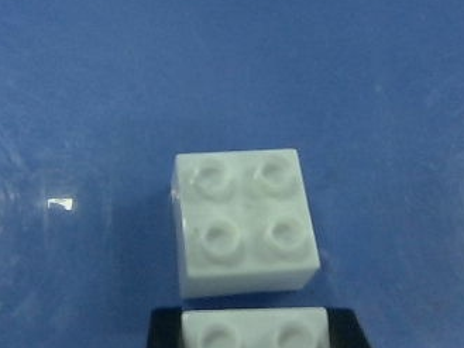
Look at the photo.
(1) need width of the loose block
No need to be exact. Tell me briefly.
Solution: The loose block has a width of 3 cm.
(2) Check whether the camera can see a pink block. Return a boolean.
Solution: False
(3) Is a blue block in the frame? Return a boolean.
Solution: False
